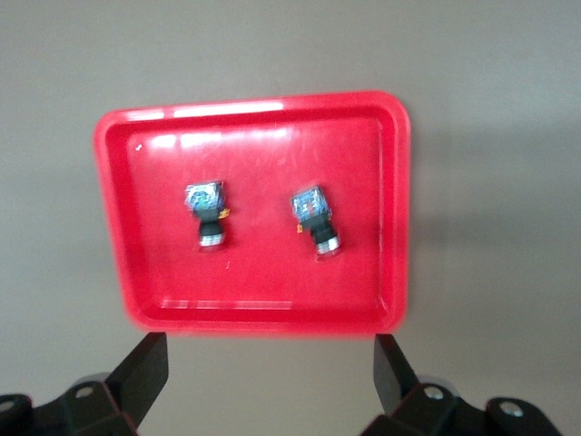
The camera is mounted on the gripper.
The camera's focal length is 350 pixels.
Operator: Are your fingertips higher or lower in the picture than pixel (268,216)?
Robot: The fingertips are lower in the picture.
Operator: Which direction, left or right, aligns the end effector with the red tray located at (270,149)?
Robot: From what I can see, left.
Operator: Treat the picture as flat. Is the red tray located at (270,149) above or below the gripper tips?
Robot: In the picture, the red tray located at (270,149) is above the gripper tips.
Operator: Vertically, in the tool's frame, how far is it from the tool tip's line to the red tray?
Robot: Should be 4.8 inches up.
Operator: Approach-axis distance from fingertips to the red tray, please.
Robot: The red tray is 9.3 inches ahead.
